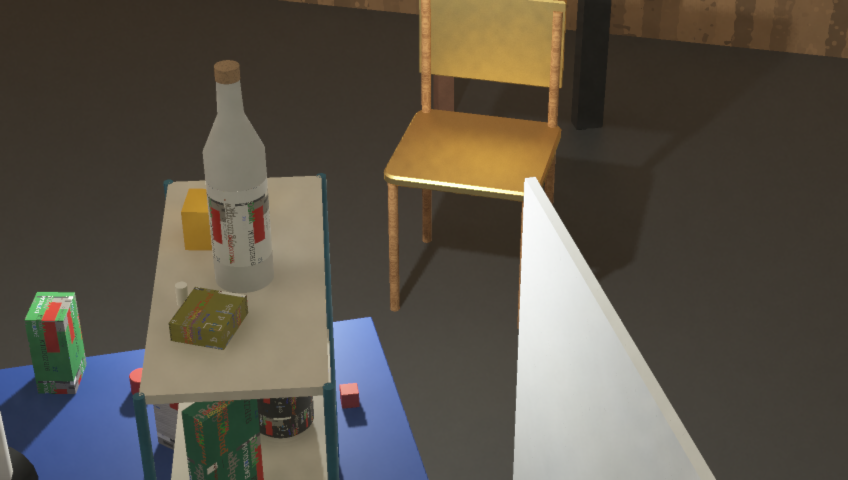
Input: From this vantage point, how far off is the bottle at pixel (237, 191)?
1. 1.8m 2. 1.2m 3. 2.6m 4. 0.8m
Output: 1
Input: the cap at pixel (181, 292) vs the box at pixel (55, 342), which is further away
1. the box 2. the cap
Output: 1
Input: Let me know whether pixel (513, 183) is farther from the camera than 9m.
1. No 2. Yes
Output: 1
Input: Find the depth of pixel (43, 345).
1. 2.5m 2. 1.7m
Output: 1
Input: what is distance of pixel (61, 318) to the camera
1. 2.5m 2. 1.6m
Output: 1
